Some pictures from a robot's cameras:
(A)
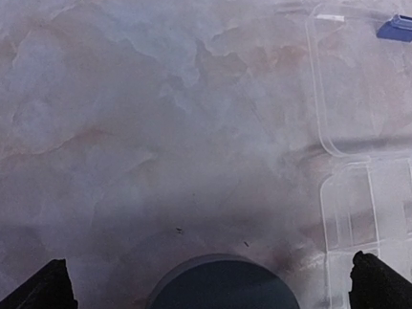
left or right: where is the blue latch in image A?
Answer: right
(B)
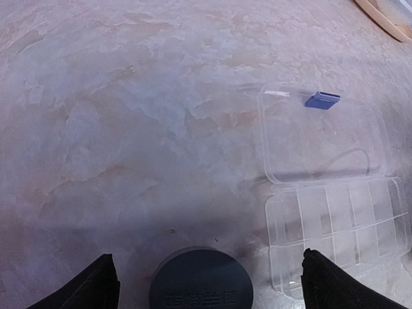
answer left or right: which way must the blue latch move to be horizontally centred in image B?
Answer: left
